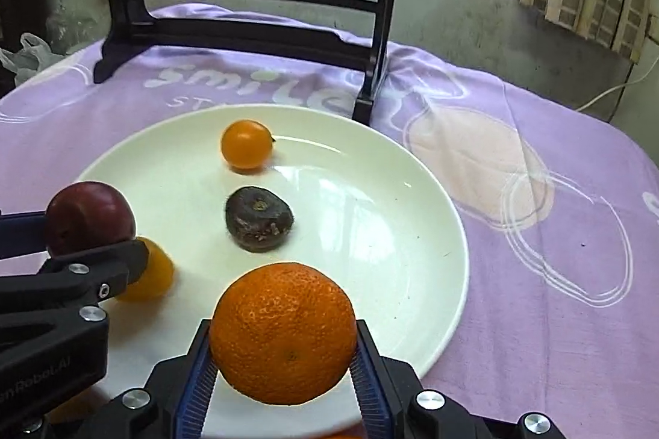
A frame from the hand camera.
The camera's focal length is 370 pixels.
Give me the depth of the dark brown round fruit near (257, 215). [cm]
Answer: 22.0 cm.
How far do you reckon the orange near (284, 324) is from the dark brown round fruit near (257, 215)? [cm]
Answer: 13.1 cm.
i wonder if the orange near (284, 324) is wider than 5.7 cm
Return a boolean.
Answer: False
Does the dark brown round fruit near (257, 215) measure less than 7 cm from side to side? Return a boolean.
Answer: True
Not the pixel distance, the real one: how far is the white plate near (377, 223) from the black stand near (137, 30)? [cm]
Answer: 42.5 cm.
